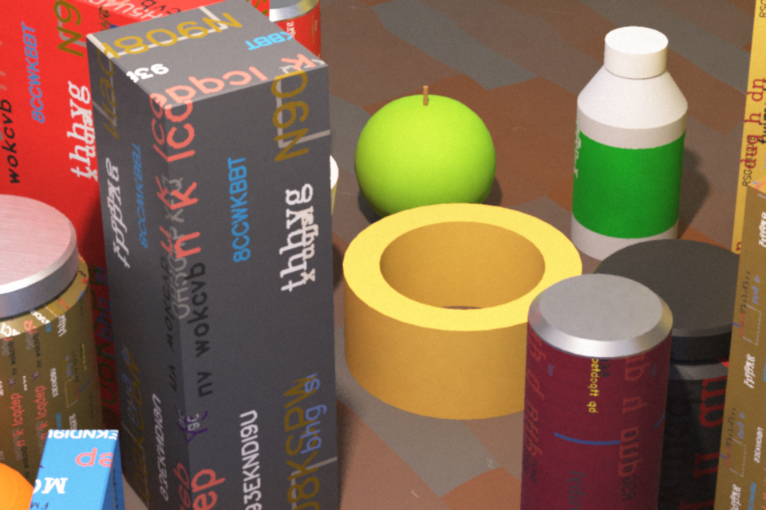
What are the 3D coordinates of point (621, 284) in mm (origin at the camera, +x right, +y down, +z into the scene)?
(89, 11, 764)

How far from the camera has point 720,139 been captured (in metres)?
1.14

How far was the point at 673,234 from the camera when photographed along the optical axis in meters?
1.03

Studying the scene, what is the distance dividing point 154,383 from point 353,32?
0.48 m

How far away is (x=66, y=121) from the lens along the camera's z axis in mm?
848

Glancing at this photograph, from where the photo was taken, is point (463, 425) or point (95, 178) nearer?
point (95, 178)

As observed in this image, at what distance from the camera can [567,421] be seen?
75.0 cm

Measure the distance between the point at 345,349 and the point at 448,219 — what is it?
8.0 cm

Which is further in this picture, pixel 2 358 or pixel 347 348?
pixel 347 348

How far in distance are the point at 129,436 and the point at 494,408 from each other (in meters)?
0.17

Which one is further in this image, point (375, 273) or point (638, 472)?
point (375, 273)

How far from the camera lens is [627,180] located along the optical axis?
3.285 ft

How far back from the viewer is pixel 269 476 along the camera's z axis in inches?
32.55

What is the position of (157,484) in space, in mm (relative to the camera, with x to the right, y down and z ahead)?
(-93, 95, 844)

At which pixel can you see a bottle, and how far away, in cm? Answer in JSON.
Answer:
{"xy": [628, 147], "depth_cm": 99.2}

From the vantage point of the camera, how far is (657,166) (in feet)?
3.28

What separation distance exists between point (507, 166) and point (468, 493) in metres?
0.28

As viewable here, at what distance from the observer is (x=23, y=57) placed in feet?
2.77
